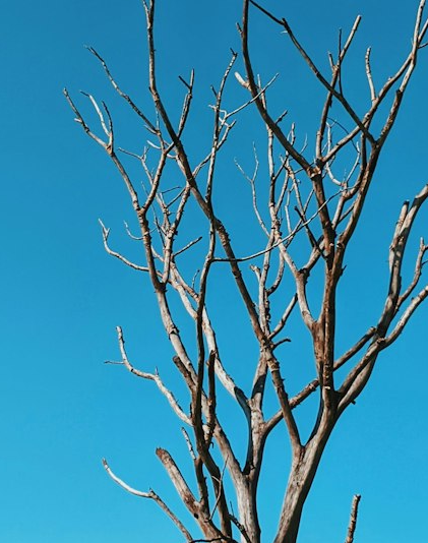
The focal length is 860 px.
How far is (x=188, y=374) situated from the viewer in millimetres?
5014

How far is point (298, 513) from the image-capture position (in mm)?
4851

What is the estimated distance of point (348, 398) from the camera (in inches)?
193

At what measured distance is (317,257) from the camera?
5.66 meters

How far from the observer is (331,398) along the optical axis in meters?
4.69

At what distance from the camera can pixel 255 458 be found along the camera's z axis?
5.36 metres

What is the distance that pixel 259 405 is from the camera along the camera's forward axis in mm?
5453

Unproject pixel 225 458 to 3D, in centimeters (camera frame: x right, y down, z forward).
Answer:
(8, 111, 525)

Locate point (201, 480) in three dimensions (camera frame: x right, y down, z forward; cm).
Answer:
(-6, 112, 477)

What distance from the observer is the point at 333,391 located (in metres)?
4.69

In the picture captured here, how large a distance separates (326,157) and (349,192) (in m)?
0.28

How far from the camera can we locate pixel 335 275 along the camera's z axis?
4.56m

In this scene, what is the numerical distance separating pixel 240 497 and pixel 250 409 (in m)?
0.55

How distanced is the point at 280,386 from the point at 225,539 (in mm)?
836

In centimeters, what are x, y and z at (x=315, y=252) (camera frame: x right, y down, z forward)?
(66, -12, 552)

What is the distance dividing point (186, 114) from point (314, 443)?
204 centimetres

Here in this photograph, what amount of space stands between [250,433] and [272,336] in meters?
0.73
